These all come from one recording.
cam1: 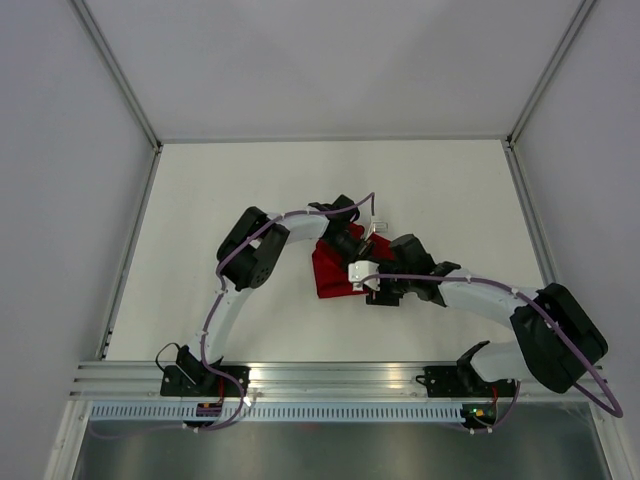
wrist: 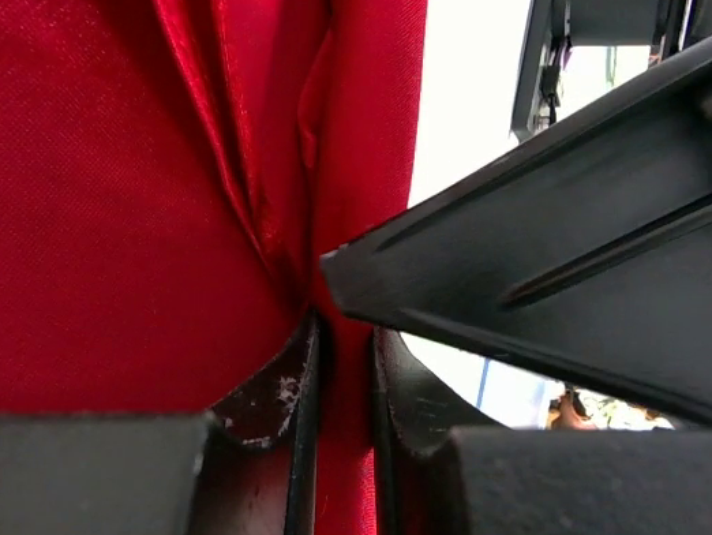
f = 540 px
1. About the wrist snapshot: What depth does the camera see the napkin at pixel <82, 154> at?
9.1 centimeters
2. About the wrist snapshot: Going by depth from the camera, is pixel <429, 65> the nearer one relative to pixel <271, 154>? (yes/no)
no
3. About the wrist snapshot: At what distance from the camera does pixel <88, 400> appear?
10.4 centimeters
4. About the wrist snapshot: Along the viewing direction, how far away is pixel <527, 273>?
9.6 centimeters
